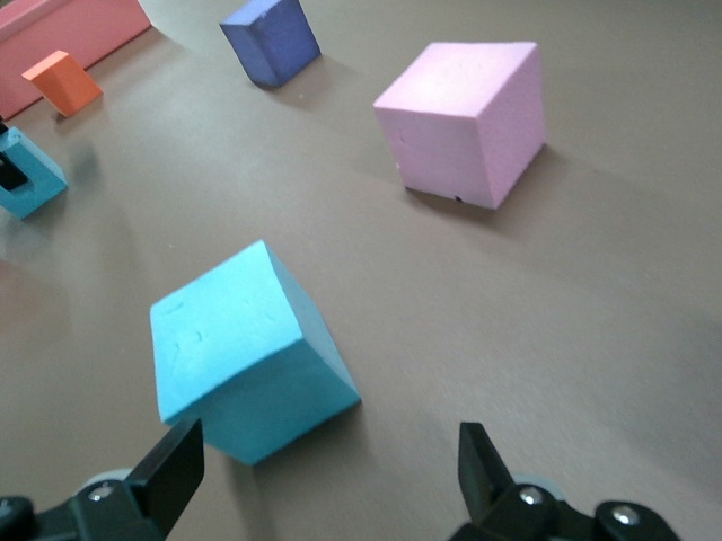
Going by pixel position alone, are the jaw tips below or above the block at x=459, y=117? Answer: below
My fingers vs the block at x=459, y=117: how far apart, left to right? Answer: right: 5.6 cm
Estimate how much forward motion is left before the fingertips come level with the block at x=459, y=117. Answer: 5.3 cm
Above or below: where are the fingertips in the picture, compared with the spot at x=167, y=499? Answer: above
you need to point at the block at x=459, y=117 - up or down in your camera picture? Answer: up
